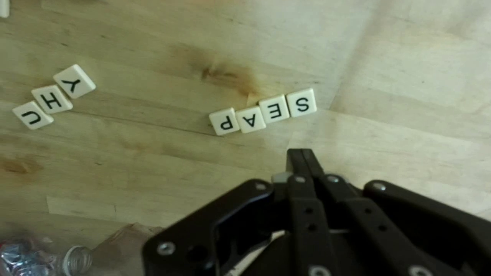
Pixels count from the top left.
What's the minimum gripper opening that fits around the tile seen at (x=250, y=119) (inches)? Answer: Maybe 0.7 inches.
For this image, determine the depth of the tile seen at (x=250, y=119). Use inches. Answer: I'd estimate 8.1 inches.
